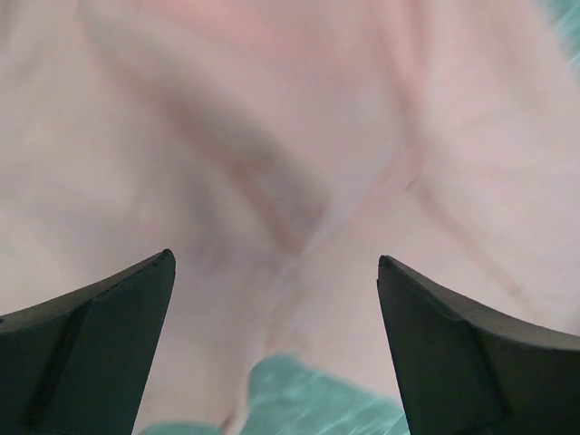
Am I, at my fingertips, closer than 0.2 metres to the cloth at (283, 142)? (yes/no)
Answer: Yes.
